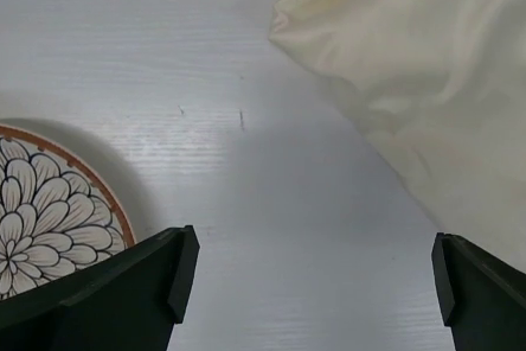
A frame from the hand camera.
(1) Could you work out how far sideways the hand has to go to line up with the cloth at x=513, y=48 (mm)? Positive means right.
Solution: 151
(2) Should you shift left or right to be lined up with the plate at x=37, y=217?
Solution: left
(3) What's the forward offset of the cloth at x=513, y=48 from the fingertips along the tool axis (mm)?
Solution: 243
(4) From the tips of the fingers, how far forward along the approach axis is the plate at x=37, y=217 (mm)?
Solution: 118
